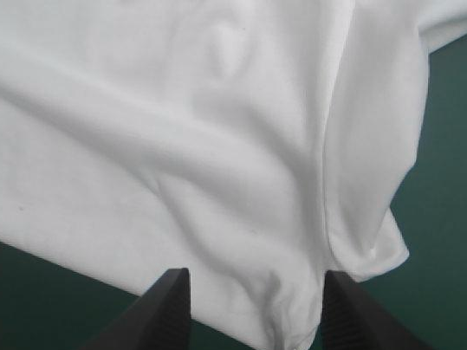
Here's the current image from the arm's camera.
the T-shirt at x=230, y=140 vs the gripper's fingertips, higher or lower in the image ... higher
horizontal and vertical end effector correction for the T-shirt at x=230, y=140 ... 1.3 centimeters left, 1.4 centimeters up
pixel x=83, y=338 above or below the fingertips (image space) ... below
